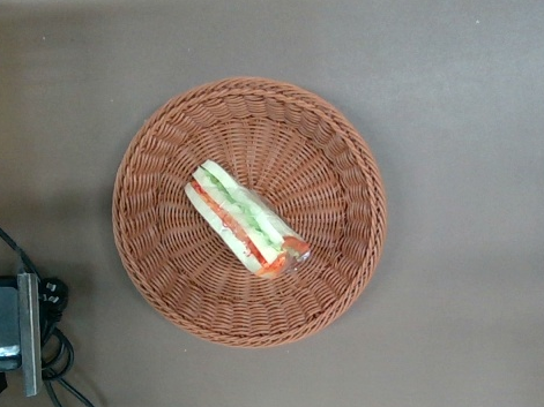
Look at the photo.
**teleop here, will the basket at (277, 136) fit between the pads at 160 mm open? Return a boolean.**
false

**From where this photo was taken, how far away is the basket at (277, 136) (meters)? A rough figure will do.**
Depth: 0.49 m.

